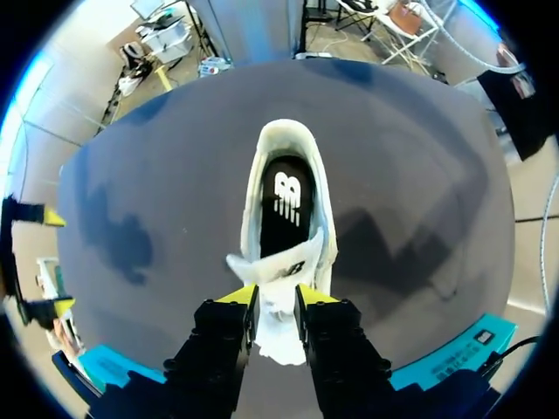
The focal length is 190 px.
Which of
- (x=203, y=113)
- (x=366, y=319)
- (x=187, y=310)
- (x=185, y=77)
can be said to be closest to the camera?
(x=366, y=319)

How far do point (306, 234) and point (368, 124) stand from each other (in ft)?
0.691

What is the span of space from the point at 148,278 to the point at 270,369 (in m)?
0.265

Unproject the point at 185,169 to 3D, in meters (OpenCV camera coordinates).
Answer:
(-0.150, -0.071, 0.267)

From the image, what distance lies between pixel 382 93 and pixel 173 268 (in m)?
0.485

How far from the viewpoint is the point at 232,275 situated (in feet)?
0.813

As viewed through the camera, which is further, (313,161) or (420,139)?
(420,139)

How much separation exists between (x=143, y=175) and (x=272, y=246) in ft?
0.904

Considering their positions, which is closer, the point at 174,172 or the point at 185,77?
the point at 174,172

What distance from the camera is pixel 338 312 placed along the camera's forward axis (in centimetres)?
8.1

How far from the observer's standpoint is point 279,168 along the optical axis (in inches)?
8.11

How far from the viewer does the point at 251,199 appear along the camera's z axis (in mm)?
170

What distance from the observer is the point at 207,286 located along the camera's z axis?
249 millimetres

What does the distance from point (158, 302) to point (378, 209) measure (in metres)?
0.397

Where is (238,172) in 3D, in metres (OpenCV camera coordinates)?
(-0.057, -0.060, 0.260)

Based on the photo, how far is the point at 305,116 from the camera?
26.0cm

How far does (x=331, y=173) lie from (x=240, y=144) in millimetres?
142

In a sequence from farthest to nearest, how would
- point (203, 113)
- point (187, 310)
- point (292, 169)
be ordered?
point (203, 113), point (187, 310), point (292, 169)

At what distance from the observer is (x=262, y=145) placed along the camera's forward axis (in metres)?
0.157

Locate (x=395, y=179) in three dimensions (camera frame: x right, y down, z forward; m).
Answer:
(0.181, -0.053, 0.241)

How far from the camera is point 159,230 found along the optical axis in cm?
26.3

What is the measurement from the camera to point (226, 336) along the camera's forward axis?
65mm

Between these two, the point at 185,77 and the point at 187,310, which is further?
the point at 185,77
